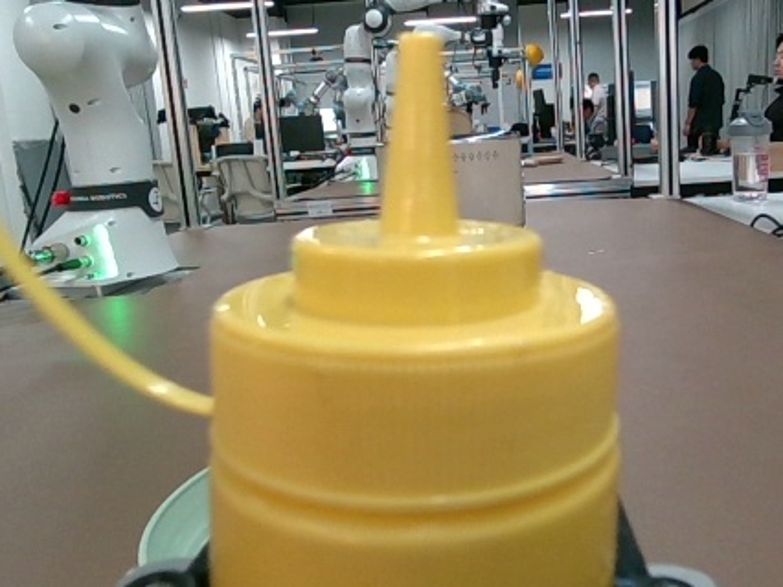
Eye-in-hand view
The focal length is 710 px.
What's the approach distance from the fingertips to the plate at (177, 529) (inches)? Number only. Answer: 6.0
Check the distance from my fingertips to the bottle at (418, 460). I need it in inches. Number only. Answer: 3.4
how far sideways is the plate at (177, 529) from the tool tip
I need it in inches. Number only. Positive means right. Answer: -5.1
